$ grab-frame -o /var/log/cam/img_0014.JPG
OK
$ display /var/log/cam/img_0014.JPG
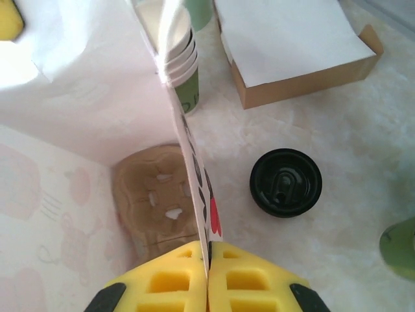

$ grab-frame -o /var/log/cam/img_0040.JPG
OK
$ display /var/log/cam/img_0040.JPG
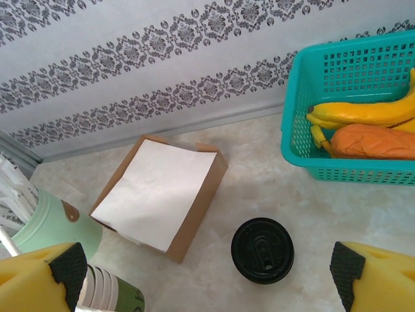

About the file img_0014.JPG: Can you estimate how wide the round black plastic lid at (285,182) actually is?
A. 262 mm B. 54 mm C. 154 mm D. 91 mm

D.

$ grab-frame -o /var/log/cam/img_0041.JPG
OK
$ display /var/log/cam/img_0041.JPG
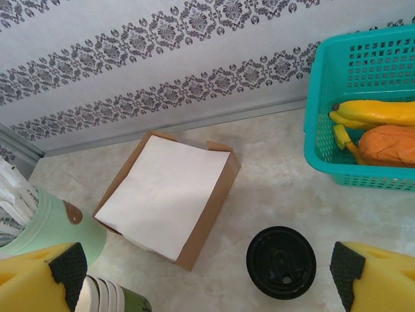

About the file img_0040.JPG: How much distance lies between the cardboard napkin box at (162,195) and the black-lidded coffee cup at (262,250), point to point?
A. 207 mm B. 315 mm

A.

